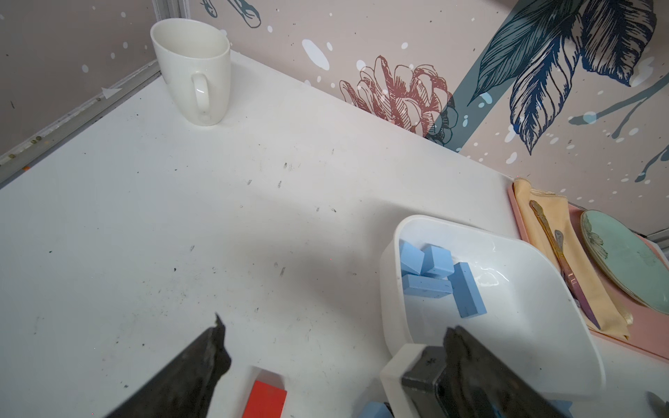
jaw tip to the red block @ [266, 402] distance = 0.152 metres
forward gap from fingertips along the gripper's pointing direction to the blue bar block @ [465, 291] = 0.159 metres
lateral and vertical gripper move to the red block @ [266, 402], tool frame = 0.055 metres left / 0.136 metres down
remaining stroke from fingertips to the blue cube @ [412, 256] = 0.173 metres
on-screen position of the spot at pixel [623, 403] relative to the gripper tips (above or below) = below
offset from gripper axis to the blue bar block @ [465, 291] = 0.170 metres right / 0.141 metres down
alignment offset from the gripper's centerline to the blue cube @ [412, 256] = 0.100 metres right / 0.099 metres down
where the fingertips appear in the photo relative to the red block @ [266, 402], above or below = above
